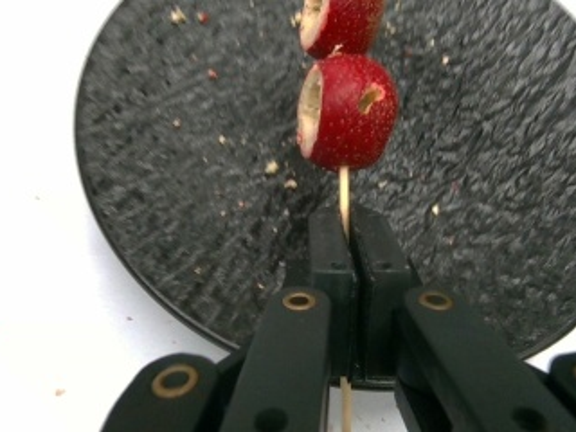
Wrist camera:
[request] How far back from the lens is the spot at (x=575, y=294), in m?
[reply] It's roughly 0.118 m from the lens.
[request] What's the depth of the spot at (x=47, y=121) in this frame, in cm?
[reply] I'd estimate 16.1 cm.
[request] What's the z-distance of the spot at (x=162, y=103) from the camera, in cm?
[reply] The spot at (x=162, y=103) sits about 14.7 cm away.
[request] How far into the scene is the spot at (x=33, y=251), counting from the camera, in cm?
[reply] It's roughly 14.0 cm from the lens.
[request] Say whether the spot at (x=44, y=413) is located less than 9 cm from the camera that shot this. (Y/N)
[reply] N
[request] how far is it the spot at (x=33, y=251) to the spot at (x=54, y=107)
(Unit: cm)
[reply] Approximately 6.2 cm.
